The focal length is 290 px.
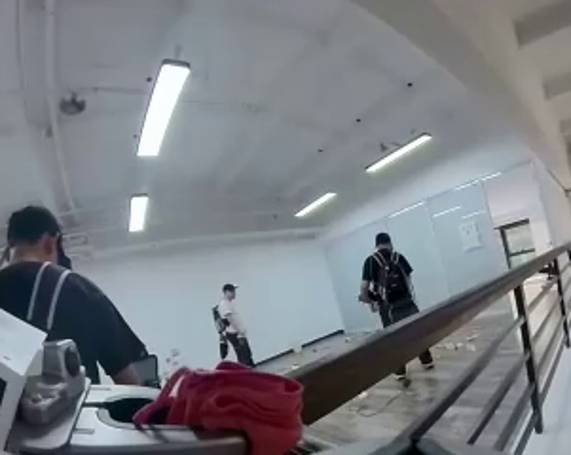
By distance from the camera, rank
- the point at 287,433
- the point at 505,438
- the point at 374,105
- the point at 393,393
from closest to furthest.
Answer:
1. the point at 287,433
2. the point at 505,438
3. the point at 393,393
4. the point at 374,105

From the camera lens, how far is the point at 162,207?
5.676 meters

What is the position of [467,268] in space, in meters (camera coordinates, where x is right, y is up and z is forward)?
(2.894, -0.572, 3.973)

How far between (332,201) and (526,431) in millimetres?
5987

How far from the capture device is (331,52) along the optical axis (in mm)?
3155

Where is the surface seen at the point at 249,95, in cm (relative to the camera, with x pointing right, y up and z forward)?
(-50.5, 160.2, 373.6)

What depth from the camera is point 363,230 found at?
5.861 metres

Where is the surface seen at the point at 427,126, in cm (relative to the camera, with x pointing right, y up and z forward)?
(225.1, 185.2, 452.1)

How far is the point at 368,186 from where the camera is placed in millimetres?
5746

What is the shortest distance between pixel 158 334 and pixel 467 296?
5.838 m

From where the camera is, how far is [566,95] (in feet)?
9.644

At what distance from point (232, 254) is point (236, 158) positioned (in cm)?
207.0

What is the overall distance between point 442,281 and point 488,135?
2614mm

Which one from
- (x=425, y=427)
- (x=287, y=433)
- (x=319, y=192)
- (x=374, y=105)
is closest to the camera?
(x=287, y=433)

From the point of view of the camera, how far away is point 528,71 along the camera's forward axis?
2.834 metres

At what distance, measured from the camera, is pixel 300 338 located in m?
6.209

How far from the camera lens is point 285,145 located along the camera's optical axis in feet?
16.326

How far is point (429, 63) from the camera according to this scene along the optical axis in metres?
3.246

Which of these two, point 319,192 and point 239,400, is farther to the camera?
point 319,192

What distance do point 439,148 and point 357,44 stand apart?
2.444 meters

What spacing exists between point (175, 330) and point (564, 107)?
816.7cm

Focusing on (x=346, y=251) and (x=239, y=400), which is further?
(x=346, y=251)

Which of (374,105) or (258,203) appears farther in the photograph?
(258,203)
